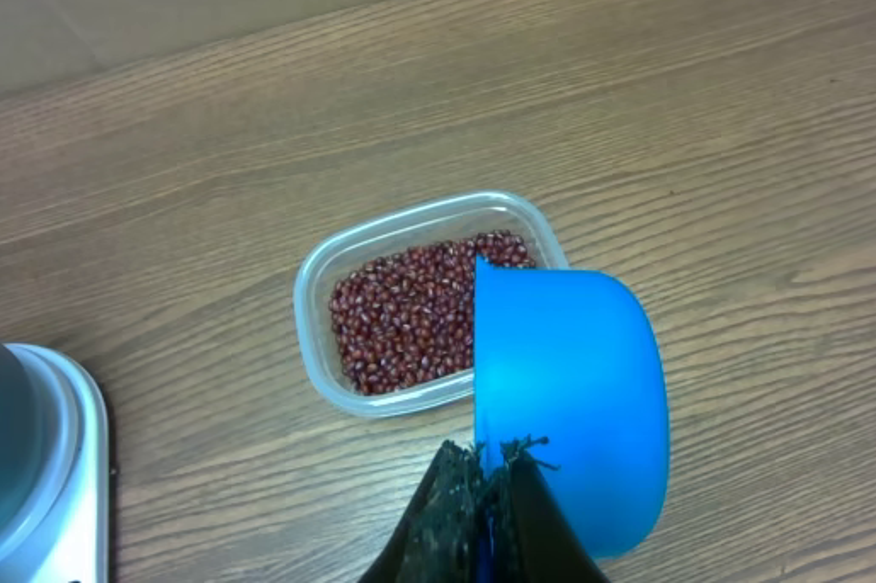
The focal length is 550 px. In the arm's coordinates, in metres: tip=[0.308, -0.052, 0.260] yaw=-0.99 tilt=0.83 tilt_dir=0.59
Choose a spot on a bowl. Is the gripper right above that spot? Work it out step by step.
Bowl: pixel (478, 211)
Spot straight below the gripper: (504, 500)
Gap right in the picture ≈ -0.017 m
Gap up in the picture ≈ 0.170 m
Picture right, in the arm's axes = (cos(yaw), sin(yaw)) = (cos(-0.99), sin(-0.99)) = (0.549, -0.836)
Picture up, in the arm's axes = (-sin(yaw), cos(yaw)) = (0.836, 0.549)
Move = gap right * picture right + gap up * picture up = -0.017 * (0.549, -0.836) + 0.170 * (0.836, 0.549) = (0.133, 0.108) m
New position = tip + move = (0.308, -0.052) + (0.133, 0.108) = (0.441, 0.056) m
Distance to move = sqrt(0.133^2 + 0.108^2) = 0.171 m
Lined up (within 0.02 m)? 0.171 >= 0.02, so no
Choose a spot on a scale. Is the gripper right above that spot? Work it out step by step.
Scale: pixel (51, 546)
Spot straight below the gripper: (504, 500)
Gap right in the picture ≈ -0.263 m
Gap up in the picture ≈ -0.027 m
Picture right, in the arm's axes = (cos(yaw), sin(yaw)) = (cos(-0.99), sin(-0.99)) = (0.549, -0.836)
Picture up, in the arm's axes = (-sin(yaw), cos(yaw)) = (0.836, 0.549)
Move = gap right * picture right + gap up * picture up = -0.263 * (0.549, -0.836) + (-0.027) * (0.836, 0.549) = (-0.167, 0.205) m
New position = tip + move = (0.308, -0.052) + (-0.167, 0.205) = (0.141, 0.153) m
Distance to move = sqrt((-0.167)^2 + 0.205^2) = 0.264 m
Lined up (within 0.02 m)? 0.264 >= 0.02, so no
